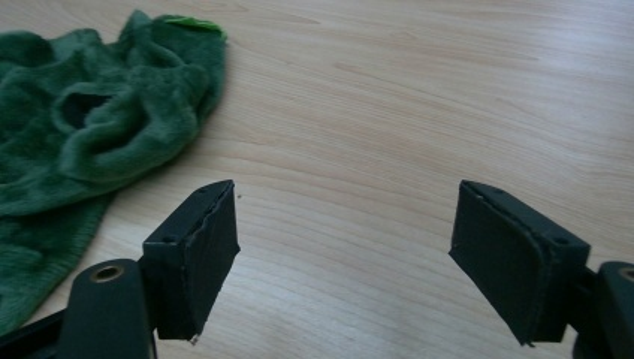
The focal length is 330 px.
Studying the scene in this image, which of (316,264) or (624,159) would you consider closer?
(316,264)

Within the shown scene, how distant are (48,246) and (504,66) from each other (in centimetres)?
30.3

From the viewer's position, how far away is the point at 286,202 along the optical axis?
0.174 meters

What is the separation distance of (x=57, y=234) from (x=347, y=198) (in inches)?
5.79

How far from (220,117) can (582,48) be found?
276 millimetres

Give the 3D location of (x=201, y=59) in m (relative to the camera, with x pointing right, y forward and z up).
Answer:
(-0.079, 0.222, 0.082)

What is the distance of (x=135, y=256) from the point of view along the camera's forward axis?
0.157 metres

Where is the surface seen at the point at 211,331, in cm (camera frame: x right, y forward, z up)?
(-4.4, 13.7, -6.4)

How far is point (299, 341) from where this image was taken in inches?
5.24

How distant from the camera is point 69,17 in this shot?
0.308 metres

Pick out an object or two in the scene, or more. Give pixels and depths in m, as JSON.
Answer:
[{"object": "fleece", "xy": [96, 135], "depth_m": 0.162}]

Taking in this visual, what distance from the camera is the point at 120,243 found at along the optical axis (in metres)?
0.163

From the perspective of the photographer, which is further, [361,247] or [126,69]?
[126,69]

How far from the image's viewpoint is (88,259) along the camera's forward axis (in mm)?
158

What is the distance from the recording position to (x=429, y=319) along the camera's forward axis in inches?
5.37

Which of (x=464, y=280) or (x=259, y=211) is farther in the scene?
(x=259, y=211)

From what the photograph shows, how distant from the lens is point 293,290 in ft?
0.478

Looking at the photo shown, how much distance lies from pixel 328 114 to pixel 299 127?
0.071 feet
